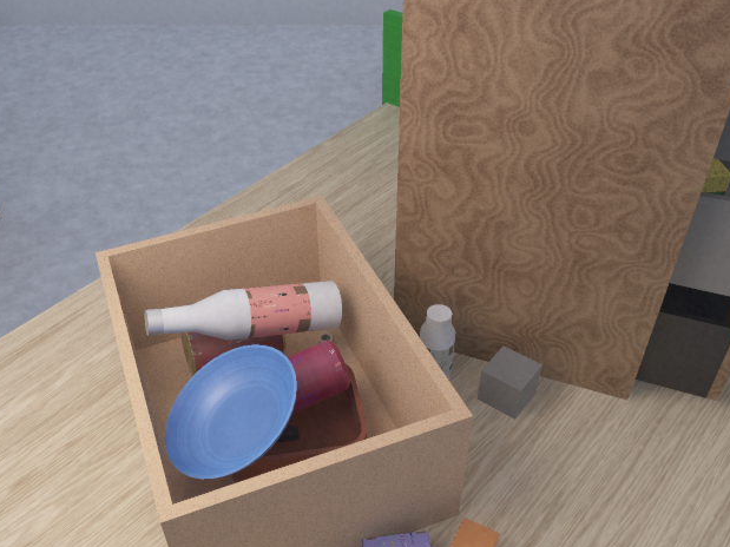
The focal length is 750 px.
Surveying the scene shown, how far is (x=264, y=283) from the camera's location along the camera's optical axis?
1.025m

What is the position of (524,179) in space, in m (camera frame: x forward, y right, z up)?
(0.806, 0.167, 0.099)

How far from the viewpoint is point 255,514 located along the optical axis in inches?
26.33

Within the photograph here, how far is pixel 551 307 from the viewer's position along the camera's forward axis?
0.899m

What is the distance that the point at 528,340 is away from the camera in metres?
0.944

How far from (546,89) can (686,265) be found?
10.12 inches

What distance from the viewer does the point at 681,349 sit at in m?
0.899

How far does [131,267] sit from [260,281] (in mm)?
180

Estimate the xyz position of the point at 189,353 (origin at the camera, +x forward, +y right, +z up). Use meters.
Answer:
(0.894, -0.214, -0.097)

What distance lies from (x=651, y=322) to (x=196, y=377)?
51.4 centimetres

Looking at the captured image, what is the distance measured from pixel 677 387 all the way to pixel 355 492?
45.3 centimetres

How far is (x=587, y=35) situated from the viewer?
27.23 inches

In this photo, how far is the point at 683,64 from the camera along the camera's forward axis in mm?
678

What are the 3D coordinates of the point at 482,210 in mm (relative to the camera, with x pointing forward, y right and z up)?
(849, 131, 71)

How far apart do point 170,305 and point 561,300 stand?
49.7cm

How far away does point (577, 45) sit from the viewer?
2.297 ft

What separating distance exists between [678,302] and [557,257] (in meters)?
0.300

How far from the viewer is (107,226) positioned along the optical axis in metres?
2.780
